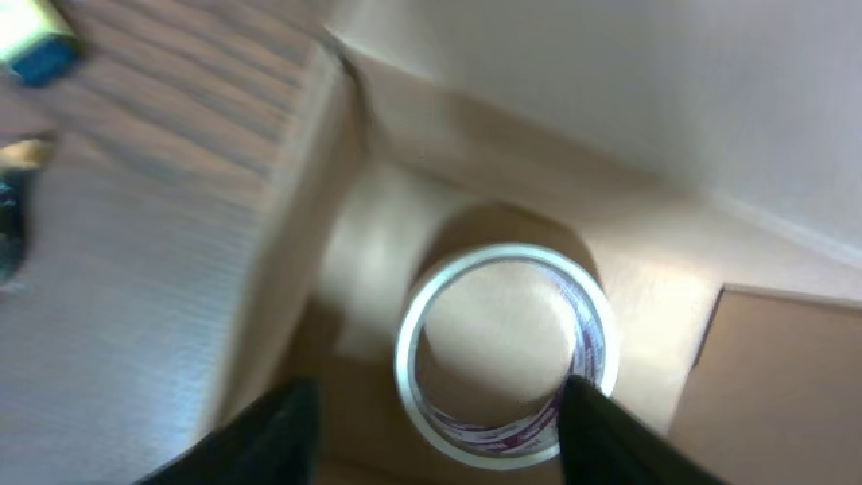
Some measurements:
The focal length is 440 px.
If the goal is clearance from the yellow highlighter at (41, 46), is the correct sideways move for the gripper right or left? right
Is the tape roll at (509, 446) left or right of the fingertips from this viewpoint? right
